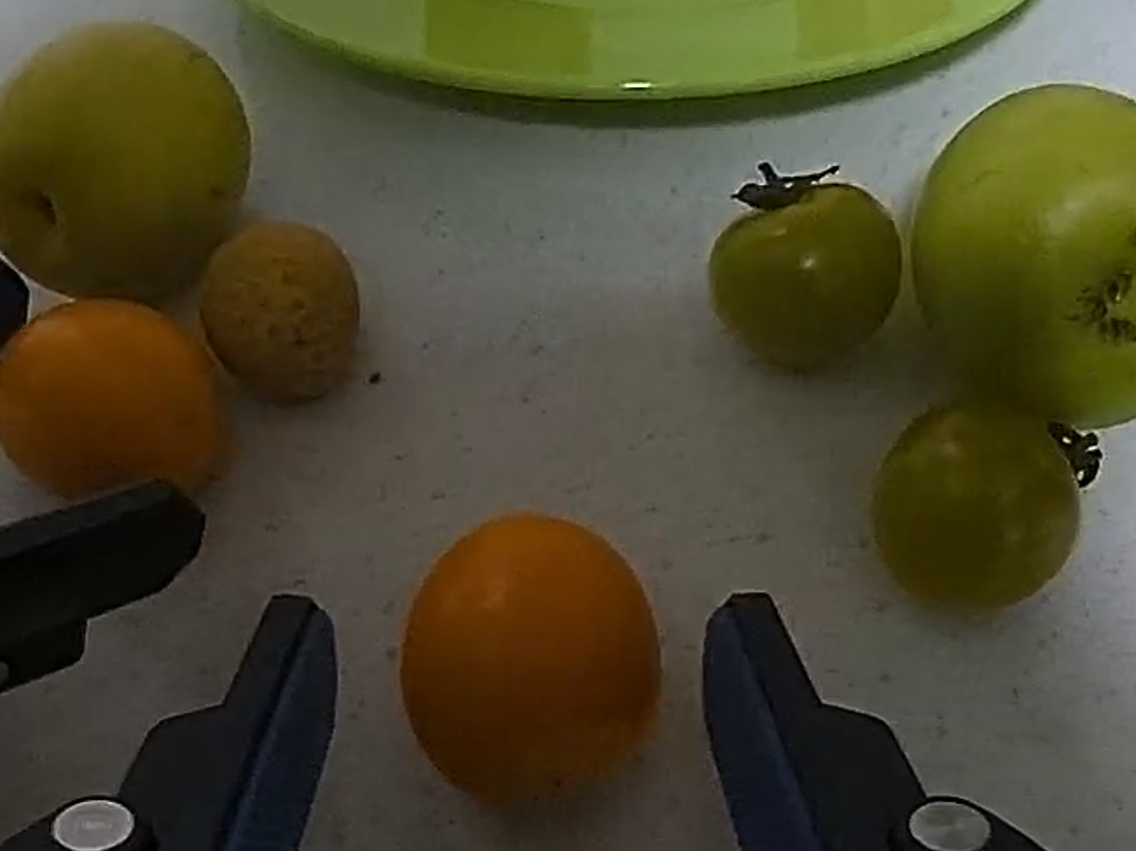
Find the distance between the small orange at pixel (526, 671) and the camera.
[A] 10.8 cm [B] 20.3 cm
A
Find the distance between the green apple at pixel (1072, 229) and the camera.
[A] 12.5 cm [B] 23.8 cm
A
Tell me the width of the small orange at pixel (526, 671) in the real world.
[A] 9.9 cm [B] 18.3 cm [C] 2.9 cm [D] 5.3 cm
C
